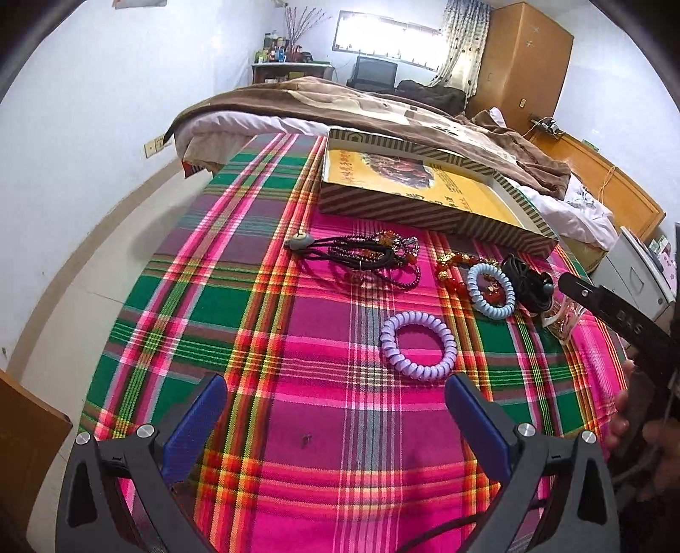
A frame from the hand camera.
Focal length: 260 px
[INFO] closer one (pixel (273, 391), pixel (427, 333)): pixel (273, 391)
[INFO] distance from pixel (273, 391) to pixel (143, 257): 41.2 inches
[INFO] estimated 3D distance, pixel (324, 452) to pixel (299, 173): 12.2 inches
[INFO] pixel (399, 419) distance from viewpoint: 5.2 inches
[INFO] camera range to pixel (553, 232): 10.6 inches
